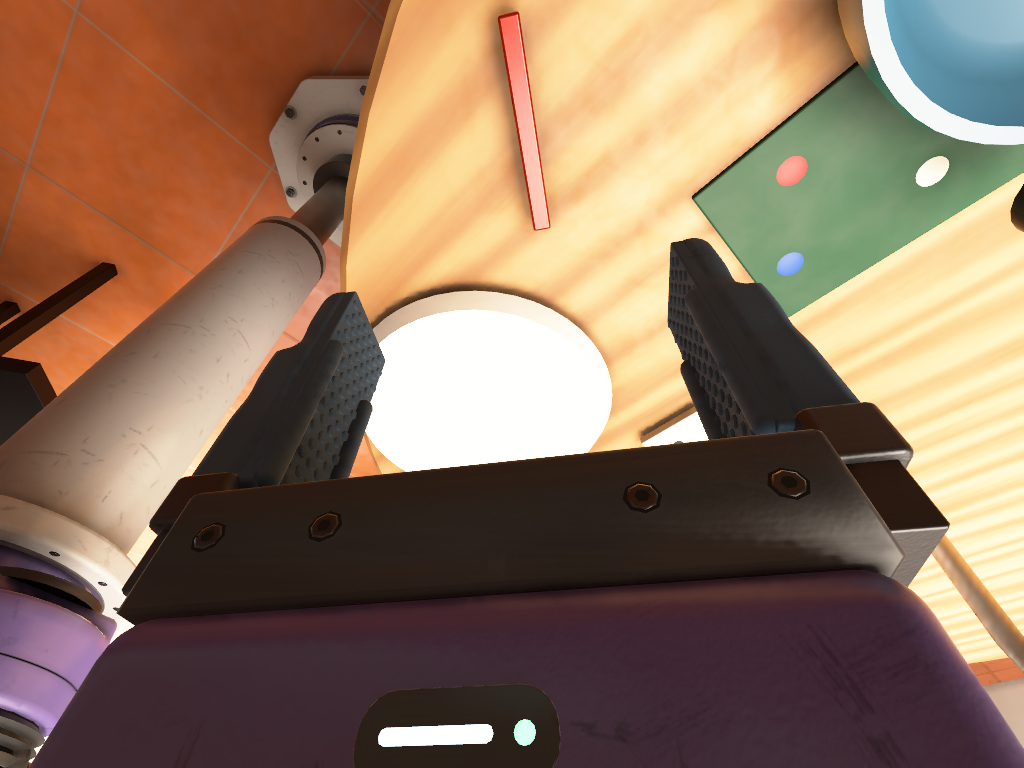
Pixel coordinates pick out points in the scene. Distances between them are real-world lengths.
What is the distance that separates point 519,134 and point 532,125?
1.1 cm

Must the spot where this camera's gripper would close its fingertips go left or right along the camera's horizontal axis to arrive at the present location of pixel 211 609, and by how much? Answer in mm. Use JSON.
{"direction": "left", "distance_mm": 39}

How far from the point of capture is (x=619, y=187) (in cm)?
38.0

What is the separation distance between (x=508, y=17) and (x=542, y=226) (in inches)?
5.30

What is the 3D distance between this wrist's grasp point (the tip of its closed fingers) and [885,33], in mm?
288

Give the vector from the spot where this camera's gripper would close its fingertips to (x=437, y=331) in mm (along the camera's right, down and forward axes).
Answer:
(-70, -24, 289)

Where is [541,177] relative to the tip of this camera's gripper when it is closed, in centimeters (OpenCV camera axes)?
(2.1, -13.0, 20.4)

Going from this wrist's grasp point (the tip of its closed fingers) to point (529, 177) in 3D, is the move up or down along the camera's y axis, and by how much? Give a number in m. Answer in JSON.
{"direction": "up", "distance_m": 0.130}

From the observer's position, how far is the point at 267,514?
0.229 ft

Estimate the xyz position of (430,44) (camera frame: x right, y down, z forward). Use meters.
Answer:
(-0.055, -0.230, 0.322)

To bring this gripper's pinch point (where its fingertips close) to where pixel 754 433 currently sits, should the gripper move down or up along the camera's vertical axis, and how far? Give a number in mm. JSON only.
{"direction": "down", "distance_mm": 34}

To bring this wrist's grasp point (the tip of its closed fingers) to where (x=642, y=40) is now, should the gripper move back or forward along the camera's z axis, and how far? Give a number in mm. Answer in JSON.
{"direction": "forward", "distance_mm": 167}

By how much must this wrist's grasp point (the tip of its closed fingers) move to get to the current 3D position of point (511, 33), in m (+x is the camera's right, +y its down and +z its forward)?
(-0.001, -0.197, 0.149)

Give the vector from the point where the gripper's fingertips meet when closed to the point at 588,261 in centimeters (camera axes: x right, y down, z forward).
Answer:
(6.7, -8.3, 26.9)

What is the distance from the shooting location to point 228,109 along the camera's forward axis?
101.4 centimetres

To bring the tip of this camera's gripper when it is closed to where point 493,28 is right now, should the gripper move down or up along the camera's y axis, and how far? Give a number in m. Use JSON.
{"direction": "up", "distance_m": 0.211}

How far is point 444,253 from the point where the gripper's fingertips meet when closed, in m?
0.288

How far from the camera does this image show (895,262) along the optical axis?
416 mm

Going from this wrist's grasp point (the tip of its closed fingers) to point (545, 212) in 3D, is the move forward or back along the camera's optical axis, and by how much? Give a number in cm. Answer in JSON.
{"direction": "forward", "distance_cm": 22.1}
